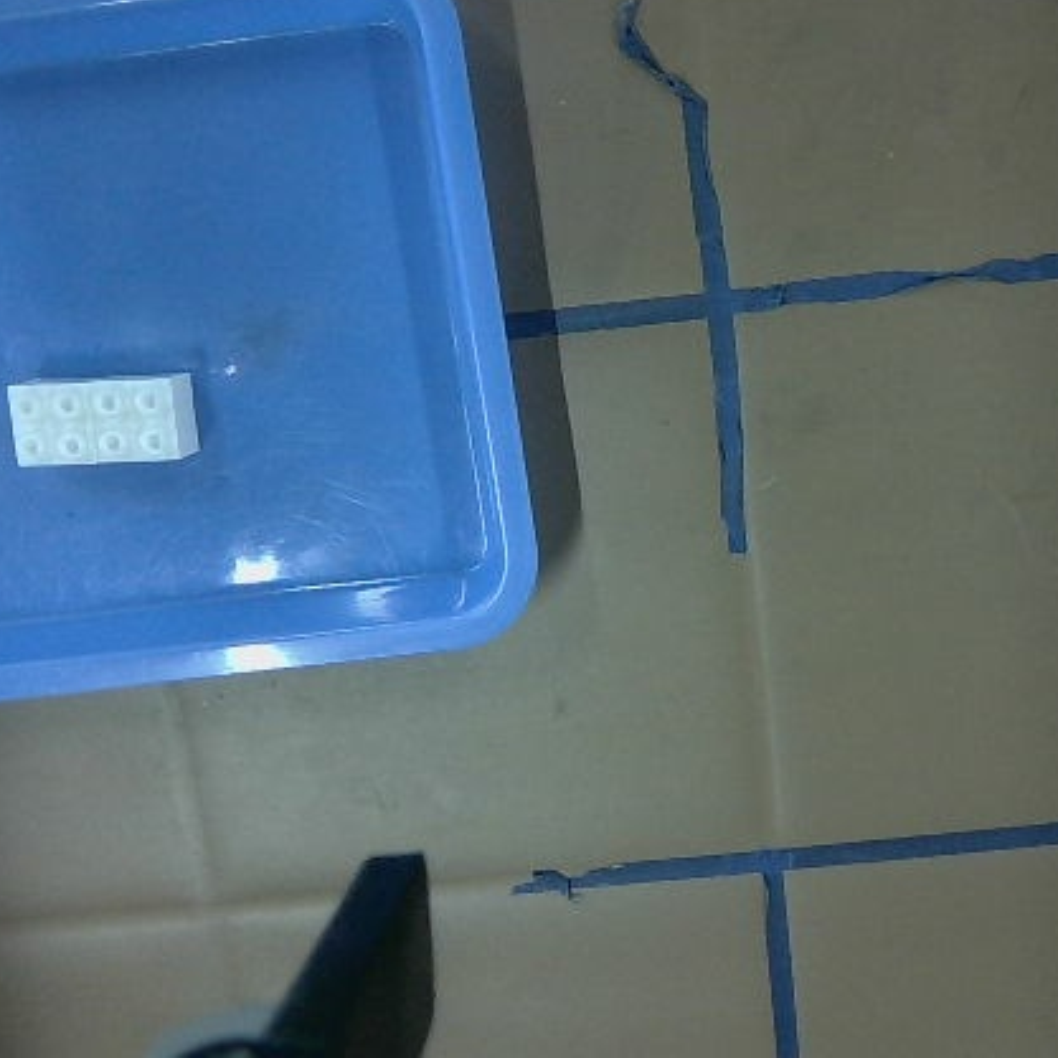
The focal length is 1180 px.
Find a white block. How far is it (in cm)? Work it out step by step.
Location: (100, 422)
Opposite edges: (12, 425), (194, 416)
Apparent size = √((194 − 12)² + (425 − 416)²) = 182 px
Physical size ≈ 6.9 cm
Distance = focal length × physical size ÷ apparent size = 1180 × 6.9 ÷ 182 = 44.7 cm
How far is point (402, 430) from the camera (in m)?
0.476
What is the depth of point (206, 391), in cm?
47.4
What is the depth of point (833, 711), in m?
0.496
